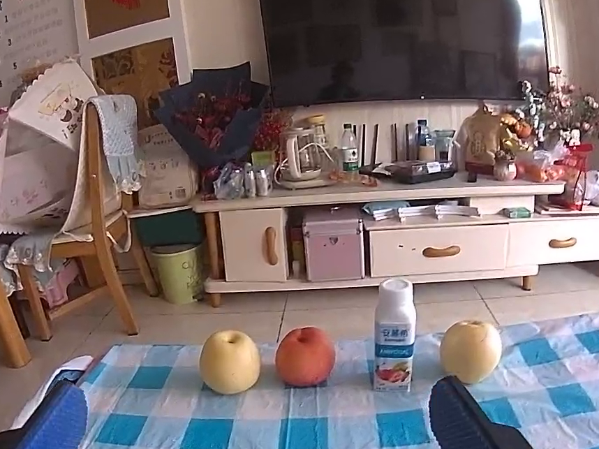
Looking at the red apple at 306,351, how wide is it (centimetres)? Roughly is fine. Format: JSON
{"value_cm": 8}
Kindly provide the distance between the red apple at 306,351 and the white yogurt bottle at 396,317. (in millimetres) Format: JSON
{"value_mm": 121}
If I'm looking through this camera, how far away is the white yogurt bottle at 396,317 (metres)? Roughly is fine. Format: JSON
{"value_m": 0.47}
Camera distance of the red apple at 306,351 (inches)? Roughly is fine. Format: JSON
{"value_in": 21}
